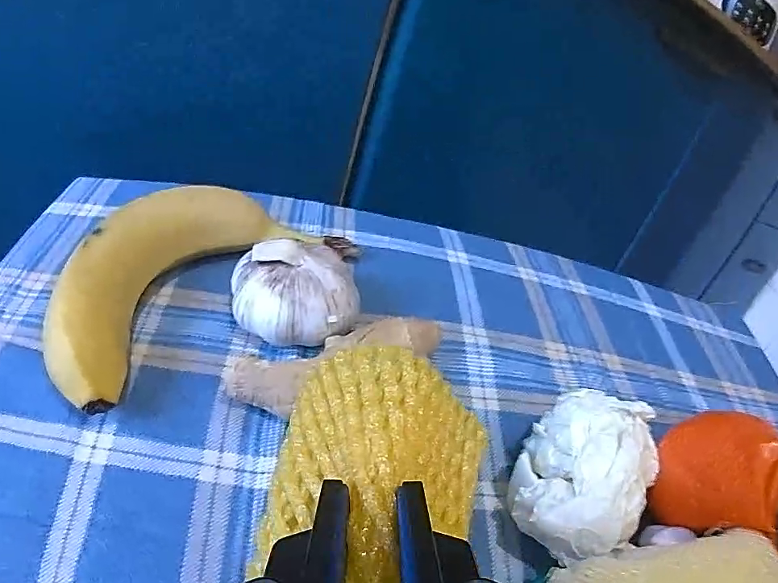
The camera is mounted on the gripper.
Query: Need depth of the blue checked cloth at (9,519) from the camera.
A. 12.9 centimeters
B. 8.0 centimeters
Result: A. 12.9 centimeters
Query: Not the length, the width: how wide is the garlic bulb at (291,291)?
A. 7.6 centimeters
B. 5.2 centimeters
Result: B. 5.2 centimeters
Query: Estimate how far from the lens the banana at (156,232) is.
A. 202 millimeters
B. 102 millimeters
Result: A. 202 millimeters
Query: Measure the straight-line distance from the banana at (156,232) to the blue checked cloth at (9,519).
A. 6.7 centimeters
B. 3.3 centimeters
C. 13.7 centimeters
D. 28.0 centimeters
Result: C. 13.7 centimeters
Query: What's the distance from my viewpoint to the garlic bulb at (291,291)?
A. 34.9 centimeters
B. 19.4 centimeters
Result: B. 19.4 centimeters
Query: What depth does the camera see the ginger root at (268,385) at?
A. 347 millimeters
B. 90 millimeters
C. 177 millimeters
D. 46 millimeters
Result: C. 177 millimeters
